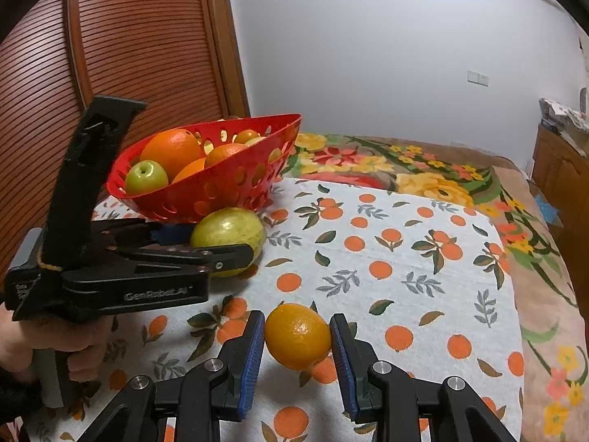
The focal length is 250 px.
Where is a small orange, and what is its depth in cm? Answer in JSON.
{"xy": [297, 336], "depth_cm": 11.1}
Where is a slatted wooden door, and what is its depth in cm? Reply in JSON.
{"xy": [140, 65], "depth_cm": 62.4}
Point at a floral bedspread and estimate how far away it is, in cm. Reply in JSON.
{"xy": [426, 167], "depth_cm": 94.8}
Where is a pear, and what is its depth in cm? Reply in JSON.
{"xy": [228, 232], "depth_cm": 19.5}
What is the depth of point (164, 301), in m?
0.12
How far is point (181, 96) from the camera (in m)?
0.87
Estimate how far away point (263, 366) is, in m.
0.16
